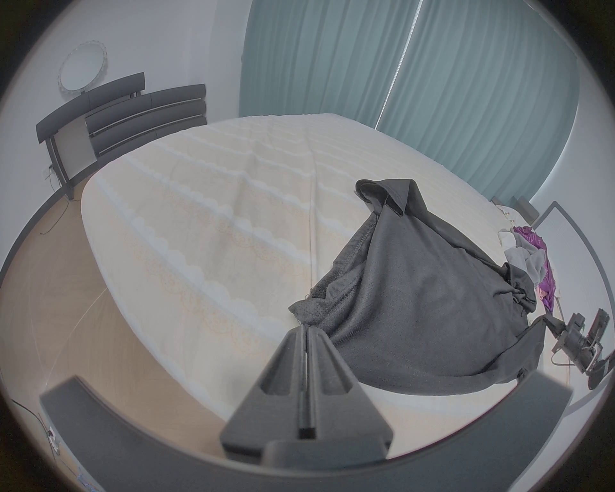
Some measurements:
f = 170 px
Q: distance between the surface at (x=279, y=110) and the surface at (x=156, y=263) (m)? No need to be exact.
2.02 metres

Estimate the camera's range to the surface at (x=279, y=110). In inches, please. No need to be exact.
58 inches

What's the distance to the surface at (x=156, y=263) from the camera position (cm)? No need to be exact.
13 centimetres

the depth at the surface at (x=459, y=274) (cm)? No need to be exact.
18 centimetres

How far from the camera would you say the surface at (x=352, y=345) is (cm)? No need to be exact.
10 centimetres

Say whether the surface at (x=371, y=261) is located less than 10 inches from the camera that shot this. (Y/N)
Y

